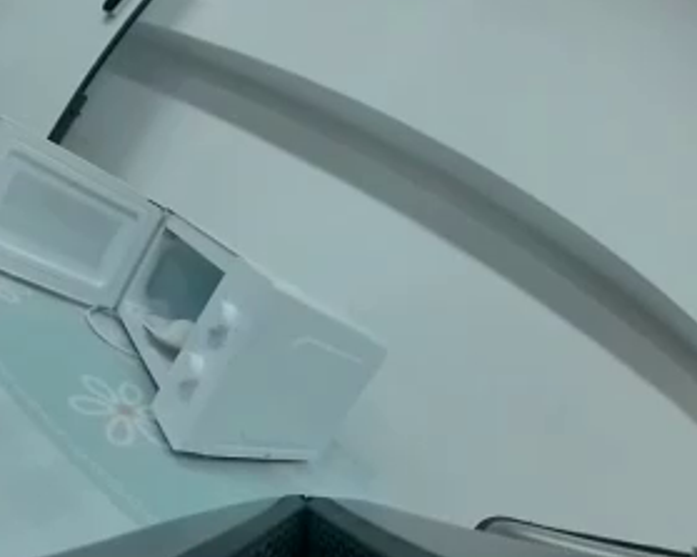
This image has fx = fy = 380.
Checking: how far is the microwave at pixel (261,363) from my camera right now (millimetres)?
around 452 mm

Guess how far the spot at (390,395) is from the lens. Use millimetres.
around 1029 mm

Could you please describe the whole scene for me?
A white, microwave-like appliance with two knobs stands with its door open, and something pale is inside it. It rests partly on a teal surface decorated with flower outlines, with a pale surface around it and a wide grey curved band running across the view. Dark parts, probably of the gripper, show at the bottom edge.

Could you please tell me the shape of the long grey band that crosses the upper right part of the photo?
It is a long, curved arc.

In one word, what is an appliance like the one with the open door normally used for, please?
Heating

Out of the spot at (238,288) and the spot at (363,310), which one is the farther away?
the spot at (363,310)

